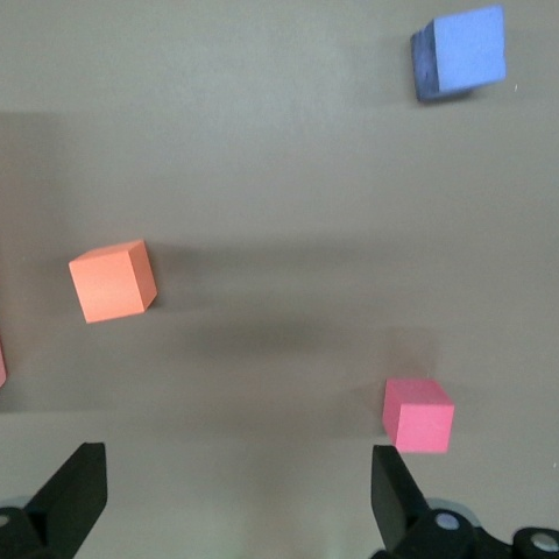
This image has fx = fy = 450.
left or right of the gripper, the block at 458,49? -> Right
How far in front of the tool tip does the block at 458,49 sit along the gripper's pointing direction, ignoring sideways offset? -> Approximately 24.0 centimeters
